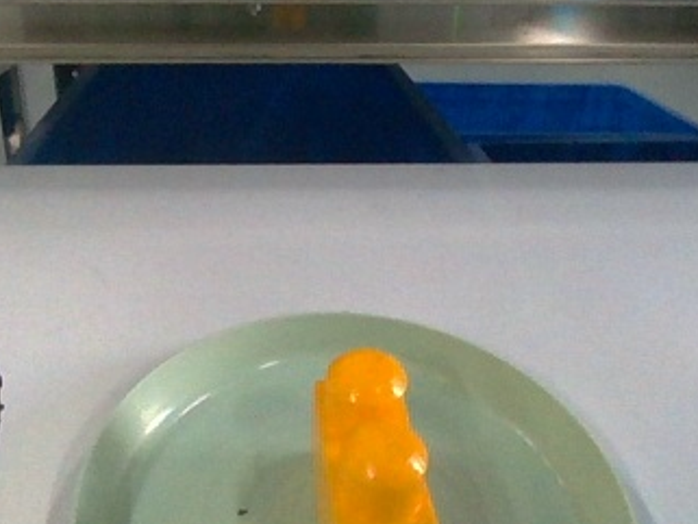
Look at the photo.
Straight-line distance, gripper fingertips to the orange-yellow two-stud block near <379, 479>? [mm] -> 170
